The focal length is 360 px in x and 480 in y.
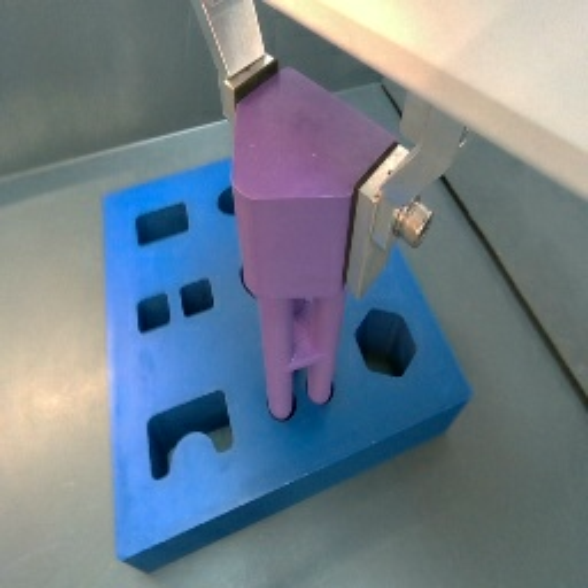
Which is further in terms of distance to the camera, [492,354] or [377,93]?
[377,93]

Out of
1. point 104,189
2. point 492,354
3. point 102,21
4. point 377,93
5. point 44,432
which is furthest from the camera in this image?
point 377,93

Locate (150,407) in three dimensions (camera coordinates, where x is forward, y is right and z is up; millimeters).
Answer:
(232, -89, -56)

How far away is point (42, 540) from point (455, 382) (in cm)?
29.3

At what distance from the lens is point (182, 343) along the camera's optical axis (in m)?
0.253

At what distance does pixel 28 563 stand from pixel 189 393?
0.137 metres

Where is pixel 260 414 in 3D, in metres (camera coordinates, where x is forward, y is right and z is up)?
(0.231, -0.017, -0.058)

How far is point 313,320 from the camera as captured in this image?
0.188 meters

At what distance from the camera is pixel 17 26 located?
0.336 metres

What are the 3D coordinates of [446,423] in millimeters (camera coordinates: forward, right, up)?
(256, 115, -70)

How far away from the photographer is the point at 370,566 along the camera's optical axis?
236 mm

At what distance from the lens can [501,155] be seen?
1.155 feet

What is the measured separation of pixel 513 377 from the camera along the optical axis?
0.297 metres

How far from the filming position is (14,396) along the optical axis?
289mm

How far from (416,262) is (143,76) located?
33.1cm

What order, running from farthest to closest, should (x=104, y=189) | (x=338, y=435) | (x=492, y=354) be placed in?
1. (x=104, y=189)
2. (x=492, y=354)
3. (x=338, y=435)

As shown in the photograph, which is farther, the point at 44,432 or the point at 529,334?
the point at 529,334

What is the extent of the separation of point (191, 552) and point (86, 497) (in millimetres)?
85

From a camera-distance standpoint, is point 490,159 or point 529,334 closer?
point 529,334

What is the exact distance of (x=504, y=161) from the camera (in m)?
0.350

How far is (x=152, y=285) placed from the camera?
0.275 meters

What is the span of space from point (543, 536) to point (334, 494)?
144 millimetres

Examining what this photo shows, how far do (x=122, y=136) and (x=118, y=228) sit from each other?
0.540 feet
